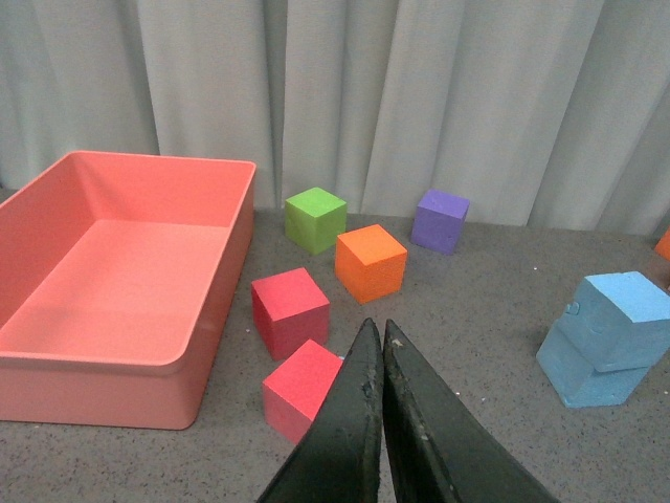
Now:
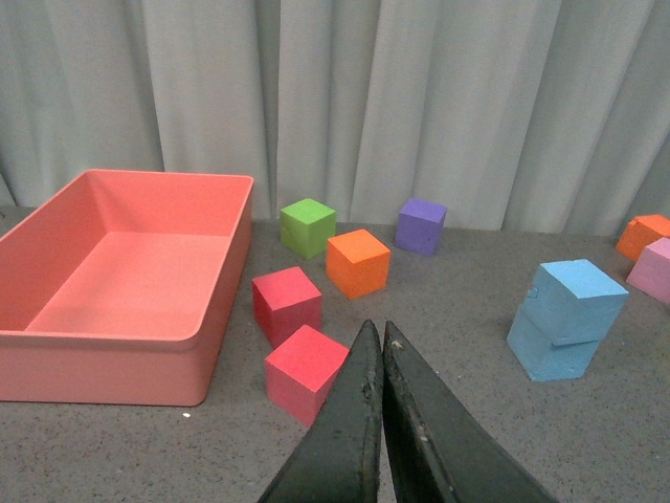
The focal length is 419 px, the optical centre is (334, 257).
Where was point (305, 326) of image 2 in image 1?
[309, 341]
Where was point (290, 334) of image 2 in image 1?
[293, 346]
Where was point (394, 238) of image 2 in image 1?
[410, 233]
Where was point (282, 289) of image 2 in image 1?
[284, 295]
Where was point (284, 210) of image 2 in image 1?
[289, 200]
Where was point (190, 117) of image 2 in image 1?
[187, 94]
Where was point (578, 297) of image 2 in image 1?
[633, 320]
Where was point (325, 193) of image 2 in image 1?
[335, 181]
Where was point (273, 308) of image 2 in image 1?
[274, 318]
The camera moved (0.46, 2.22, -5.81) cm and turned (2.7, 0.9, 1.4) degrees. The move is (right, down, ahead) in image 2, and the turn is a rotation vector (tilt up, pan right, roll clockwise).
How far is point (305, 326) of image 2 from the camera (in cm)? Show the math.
In image 1: (309, 341)
Lens distortion: small
With the camera's turn undone = (309, 341) rotated by (-2.7, -0.9, -1.4) degrees = (304, 363)
Shift in y = 363 - 326 = 37 px
Pixels from centre = 363 - 257 = 106 px
Depth = (focal length * move down - pixels from centre * move ahead) / shift = (419 * 2.22 - 106 * (-5.81)) / 37 = (930.18 - (-615.86)) / 37 = 1546.04 / 37 = 41.8 cm
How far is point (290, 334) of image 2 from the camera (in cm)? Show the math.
In image 1: (293, 346)
Lens distortion: small
With the camera's turn undone = (293, 346) rotated by (-2.7, -0.9, -1.4) degrees = (288, 368)
Shift in y = 368 - 334 = 34 px
Pixels from centre = 368 - 257 = 111 px
Depth = (focal length * move down - pixels from centre * move ahead) / shift = (419 * 2.22 - 111 * (-5.81)) / 34 = (930.18 - (-644.91)) / 34 = 1575.09 / 34 = 46.3 cm
